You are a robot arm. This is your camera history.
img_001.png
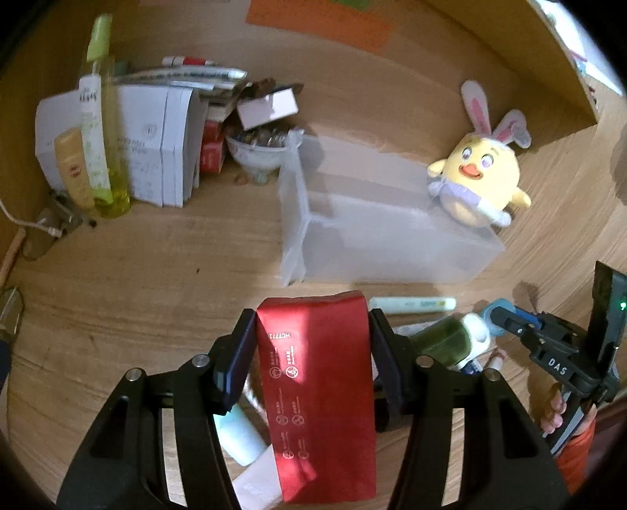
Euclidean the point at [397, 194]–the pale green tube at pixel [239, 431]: 34.9 cm
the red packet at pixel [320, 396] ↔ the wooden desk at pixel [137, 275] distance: 18.0 cm
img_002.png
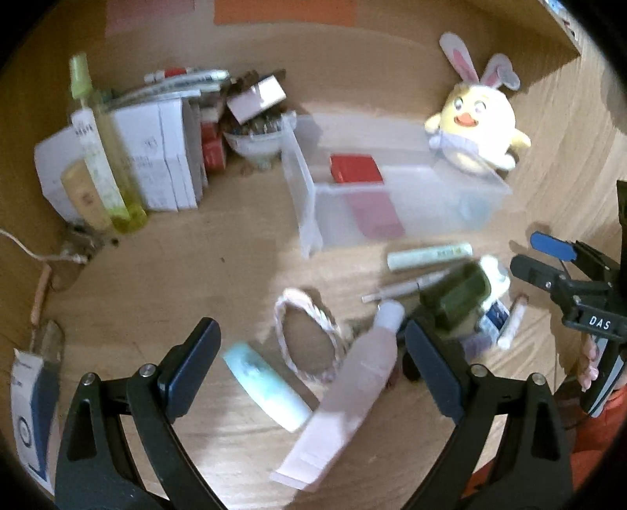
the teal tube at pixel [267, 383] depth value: 13.7 cm
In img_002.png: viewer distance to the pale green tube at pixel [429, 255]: 21.7 cm
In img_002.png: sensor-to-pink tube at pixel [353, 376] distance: 13.6 cm
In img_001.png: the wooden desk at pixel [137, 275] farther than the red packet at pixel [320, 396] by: 8.1 cm
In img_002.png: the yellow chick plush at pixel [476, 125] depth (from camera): 28.9 cm
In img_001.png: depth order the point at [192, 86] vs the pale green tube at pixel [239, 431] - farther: The point at [192, 86]
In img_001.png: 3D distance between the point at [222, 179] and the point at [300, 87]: 16.7 cm
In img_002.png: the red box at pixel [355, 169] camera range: 28.0 cm
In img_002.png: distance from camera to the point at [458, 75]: 31.8 cm
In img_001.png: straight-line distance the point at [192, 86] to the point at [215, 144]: 8.8 cm
